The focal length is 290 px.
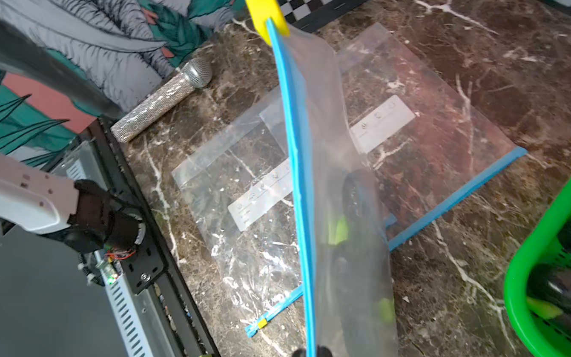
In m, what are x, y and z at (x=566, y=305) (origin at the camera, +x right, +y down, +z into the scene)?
(0.294, 0.124, 0.269)

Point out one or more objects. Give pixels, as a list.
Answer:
- eggplant (358, 284)

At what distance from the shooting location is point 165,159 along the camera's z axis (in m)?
0.589

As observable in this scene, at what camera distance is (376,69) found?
493mm

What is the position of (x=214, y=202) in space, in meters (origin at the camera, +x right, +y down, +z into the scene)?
(-0.122, 0.042, 0.511)

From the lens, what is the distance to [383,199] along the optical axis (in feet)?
1.346

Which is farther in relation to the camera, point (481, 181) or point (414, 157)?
point (414, 157)

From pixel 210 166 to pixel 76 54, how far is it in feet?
1.135

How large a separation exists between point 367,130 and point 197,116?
342 millimetres

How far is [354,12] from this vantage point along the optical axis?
0.554 metres

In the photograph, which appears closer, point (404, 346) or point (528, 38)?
point (404, 346)

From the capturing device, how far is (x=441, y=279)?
348mm

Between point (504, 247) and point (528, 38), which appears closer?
point (504, 247)

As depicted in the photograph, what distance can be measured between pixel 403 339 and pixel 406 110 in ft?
1.021

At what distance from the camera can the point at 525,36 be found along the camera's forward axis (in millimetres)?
422

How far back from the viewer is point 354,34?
53.4cm

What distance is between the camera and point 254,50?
0.611 m

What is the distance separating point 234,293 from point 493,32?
557 millimetres
